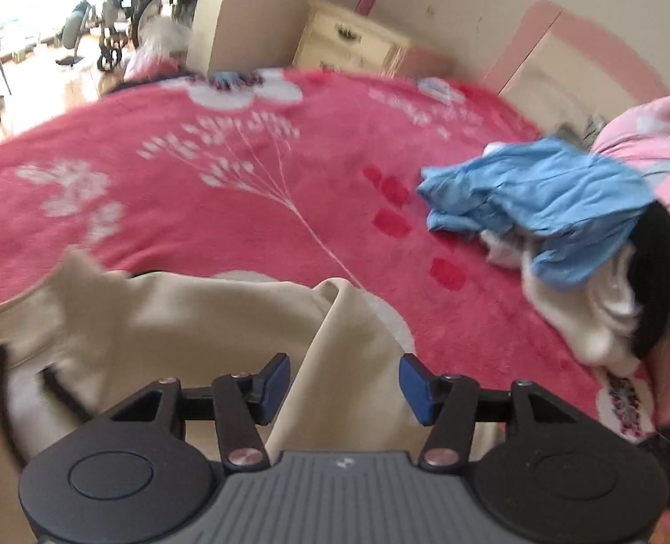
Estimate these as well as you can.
The spot at x=192, y=180 — depth in meters? Roughly is fine. 0.35
The spot at x=245, y=325 — depth in meters? Roughly is fine. 0.22
The spot at x=354, y=96 — depth in meters? Roughly is fine. 0.72
The spot at x=470, y=285 — depth in meters? Roughly is fine. 0.40
The spot at x=221, y=147 — depth in meters? Roughly is fine. 0.41
